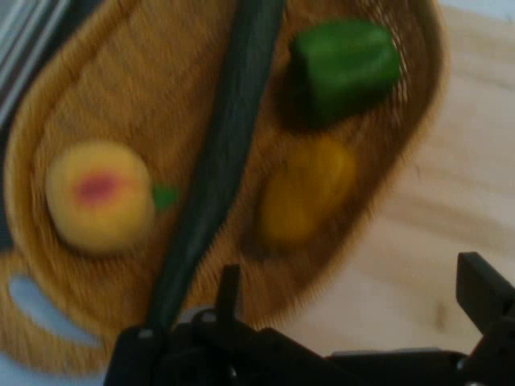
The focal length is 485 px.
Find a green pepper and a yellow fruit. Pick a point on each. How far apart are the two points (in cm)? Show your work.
Green pepper: pixel (345, 66), depth ≈ 36.8 cm
Yellow fruit: pixel (307, 189), depth ≈ 34.1 cm
Offset across the image ≈ 9.8 cm
Depth offset = 36.8 - 34.1 = 2.7 cm
Distance = sqrt(offset across the image^2 + depth offset^2) = sqrt(9.8^2 + 2.7^2) = 10.2 cm
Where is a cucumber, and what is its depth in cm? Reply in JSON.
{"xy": [221, 161], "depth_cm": 36.2}
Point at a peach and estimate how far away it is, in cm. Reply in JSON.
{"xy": [97, 196], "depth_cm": 35.1}
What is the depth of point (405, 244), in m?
0.38
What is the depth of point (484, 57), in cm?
42.7
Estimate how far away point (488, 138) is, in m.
0.40
